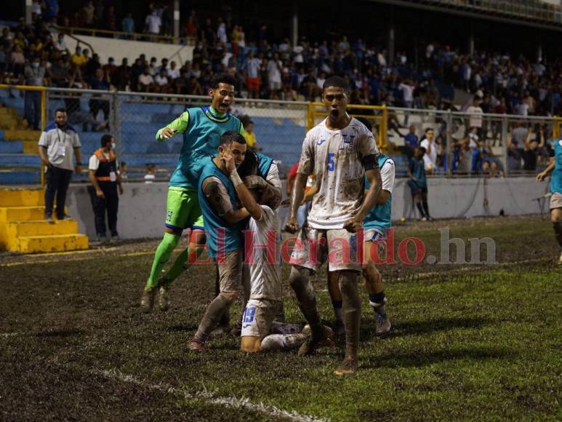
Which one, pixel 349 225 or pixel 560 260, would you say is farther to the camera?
pixel 560 260

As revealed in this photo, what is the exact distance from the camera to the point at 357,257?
601 centimetres

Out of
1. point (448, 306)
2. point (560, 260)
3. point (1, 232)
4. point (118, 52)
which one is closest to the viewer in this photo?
point (448, 306)

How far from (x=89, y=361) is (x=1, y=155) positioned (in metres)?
9.87

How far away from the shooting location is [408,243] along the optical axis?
1545 centimetres

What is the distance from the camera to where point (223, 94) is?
7961 millimetres

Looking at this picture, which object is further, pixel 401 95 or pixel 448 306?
pixel 401 95

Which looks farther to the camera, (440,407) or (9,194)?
(9,194)

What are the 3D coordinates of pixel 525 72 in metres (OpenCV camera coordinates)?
(11.81, -6.70, 41.31)

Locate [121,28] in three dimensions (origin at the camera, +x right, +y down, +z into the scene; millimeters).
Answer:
(-5407, -6209, 29016)

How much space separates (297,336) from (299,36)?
3209cm

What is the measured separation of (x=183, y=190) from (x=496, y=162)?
17.0 metres

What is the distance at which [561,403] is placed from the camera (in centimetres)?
519

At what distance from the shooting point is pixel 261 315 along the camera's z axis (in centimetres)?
676

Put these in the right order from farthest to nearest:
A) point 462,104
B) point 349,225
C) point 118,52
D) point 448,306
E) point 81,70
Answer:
point 462,104 → point 118,52 → point 81,70 → point 448,306 → point 349,225

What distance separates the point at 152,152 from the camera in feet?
55.3

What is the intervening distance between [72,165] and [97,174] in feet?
2.34

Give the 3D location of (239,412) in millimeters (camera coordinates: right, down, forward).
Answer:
(-243, 1180, 5016)

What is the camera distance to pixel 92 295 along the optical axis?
31.8 feet

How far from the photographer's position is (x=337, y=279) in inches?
297

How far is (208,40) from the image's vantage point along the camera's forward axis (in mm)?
28016

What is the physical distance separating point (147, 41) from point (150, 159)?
12.0 m

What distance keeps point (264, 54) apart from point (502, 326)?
21755mm
